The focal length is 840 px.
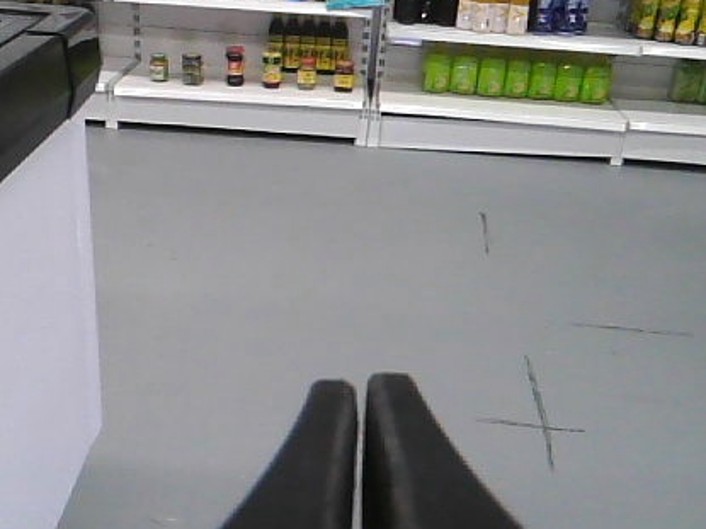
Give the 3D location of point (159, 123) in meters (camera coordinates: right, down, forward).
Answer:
(-0.702, -0.512, 3.038)

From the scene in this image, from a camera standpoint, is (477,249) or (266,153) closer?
(477,249)

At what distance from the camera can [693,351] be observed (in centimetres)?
194.2

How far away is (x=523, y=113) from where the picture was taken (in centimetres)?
302.6

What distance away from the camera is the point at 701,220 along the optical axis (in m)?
2.637

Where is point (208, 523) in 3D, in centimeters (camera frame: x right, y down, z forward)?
(-23.0, 41.2, 137.5)

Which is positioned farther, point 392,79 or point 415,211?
point 392,79

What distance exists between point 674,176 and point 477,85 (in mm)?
779

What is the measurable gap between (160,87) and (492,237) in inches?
54.29

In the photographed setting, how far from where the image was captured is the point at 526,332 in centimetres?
196.4

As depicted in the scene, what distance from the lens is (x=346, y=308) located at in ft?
6.556

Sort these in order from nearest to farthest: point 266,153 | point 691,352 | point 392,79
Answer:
point 691,352 < point 266,153 < point 392,79

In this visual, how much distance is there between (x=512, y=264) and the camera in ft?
7.460

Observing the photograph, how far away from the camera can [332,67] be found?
3.148m

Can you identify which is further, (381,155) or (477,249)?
(381,155)

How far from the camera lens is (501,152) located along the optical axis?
304.9cm

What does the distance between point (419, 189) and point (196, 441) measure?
4.515 ft

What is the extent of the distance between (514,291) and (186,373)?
865mm

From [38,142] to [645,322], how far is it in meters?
1.650

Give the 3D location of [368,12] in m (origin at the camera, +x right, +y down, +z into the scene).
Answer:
(0.054, -0.887, 2.927)

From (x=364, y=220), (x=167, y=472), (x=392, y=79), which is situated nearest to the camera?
(x=167, y=472)

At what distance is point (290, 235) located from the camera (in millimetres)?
2334

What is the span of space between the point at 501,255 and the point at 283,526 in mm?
2257
